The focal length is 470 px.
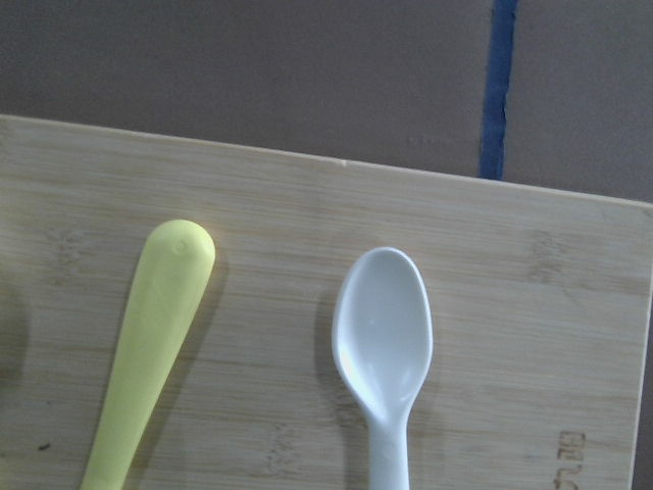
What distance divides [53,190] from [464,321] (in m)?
0.145

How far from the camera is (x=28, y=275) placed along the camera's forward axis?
15.0cm

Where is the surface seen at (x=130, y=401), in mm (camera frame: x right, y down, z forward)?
(-63, 49, 151)

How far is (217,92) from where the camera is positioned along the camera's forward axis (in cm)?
16.8

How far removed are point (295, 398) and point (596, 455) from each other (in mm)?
114

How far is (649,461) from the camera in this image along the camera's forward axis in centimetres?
18.1

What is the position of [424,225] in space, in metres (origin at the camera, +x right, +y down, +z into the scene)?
(0.035, -0.008, 0.170)

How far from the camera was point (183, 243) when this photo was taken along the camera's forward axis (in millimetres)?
153

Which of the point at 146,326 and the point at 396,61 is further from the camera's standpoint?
the point at 396,61

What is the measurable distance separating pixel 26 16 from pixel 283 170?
4.07 inches

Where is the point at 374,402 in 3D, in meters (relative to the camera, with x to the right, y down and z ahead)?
(0.016, 0.051, 0.157)

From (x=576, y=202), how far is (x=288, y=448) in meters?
0.137

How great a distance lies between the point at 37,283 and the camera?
0.151 meters

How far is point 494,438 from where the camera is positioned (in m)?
0.171

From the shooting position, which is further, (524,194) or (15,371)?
(524,194)

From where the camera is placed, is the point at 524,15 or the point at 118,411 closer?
the point at 118,411

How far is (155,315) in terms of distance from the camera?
0.152 meters

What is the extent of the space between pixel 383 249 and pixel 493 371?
0.200 feet

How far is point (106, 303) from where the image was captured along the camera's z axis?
6.09 inches

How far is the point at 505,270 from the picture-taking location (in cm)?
17.3

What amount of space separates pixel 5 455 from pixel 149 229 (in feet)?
0.273
